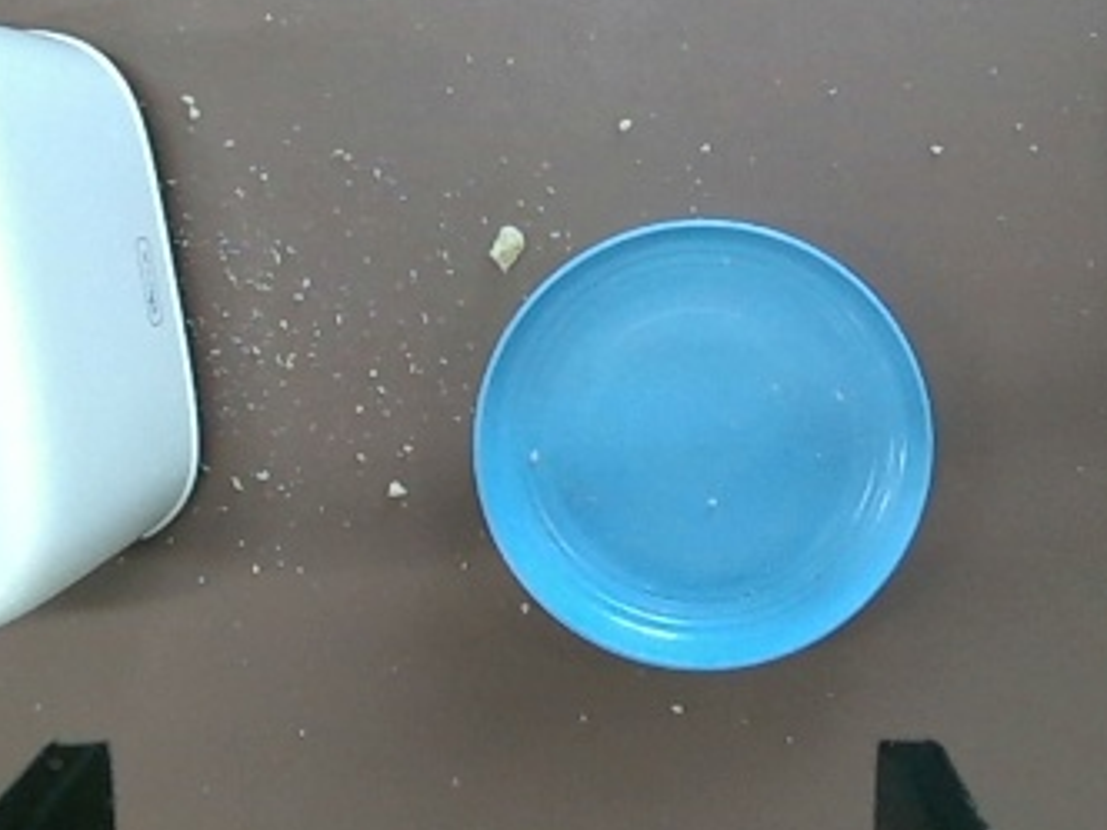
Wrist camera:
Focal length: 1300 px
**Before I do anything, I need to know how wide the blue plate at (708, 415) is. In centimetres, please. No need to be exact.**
20

